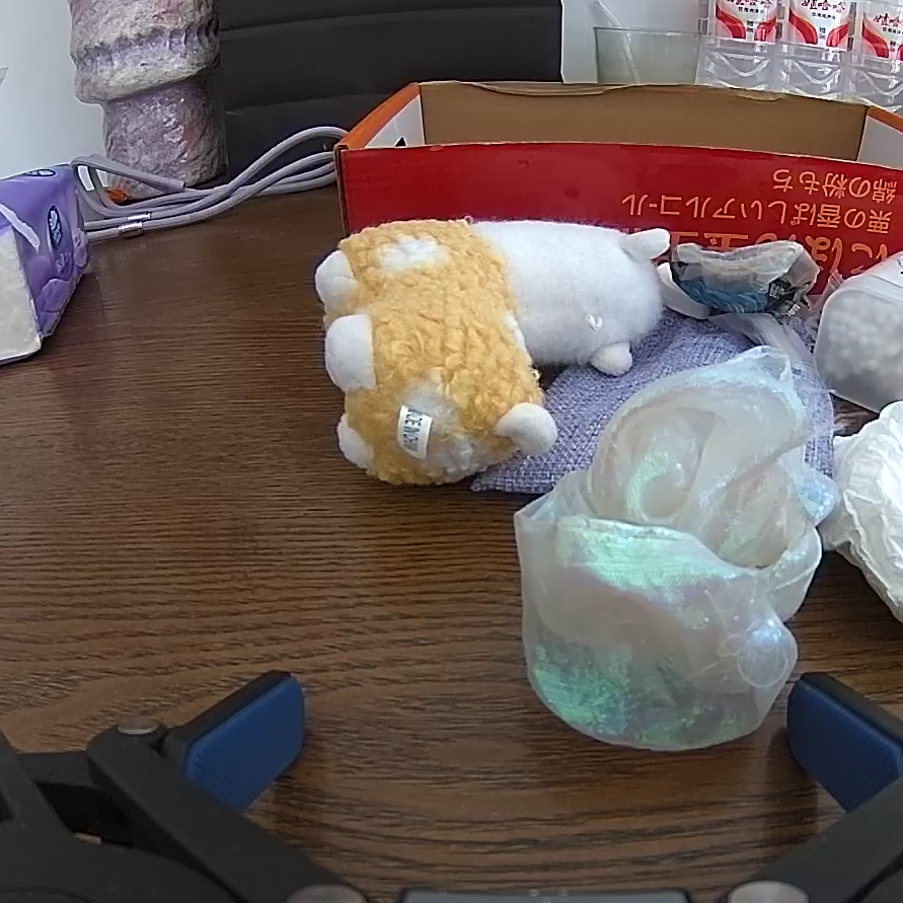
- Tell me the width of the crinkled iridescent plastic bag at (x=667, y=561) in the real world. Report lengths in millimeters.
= 59
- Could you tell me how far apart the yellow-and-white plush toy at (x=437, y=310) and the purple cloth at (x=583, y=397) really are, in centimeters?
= 6.7
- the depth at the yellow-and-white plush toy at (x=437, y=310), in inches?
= 7.6
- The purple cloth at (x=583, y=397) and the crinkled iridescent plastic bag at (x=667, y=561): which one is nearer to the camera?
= crinkled iridescent plastic bag
